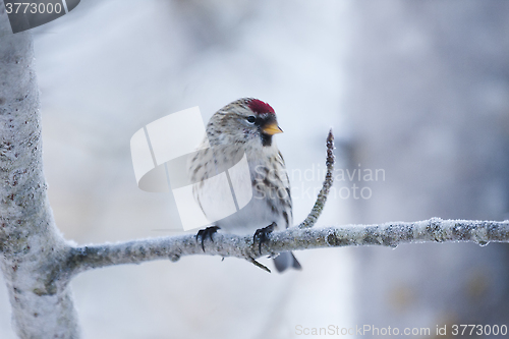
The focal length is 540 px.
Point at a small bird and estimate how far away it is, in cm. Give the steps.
Pixel: (264, 173)
Opposite edges: (231, 104), (280, 271)
Size in pixels = √((280 − 231)² + (271 − 104)²) = 174 px
True size ≈ 11.7 cm
Depth = focal length × true size ÷ size in pixels = 540 × 11.7 ÷ 174 = 36.3 cm
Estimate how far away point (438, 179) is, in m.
0.36
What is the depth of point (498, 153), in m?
0.35
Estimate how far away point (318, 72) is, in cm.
44.1
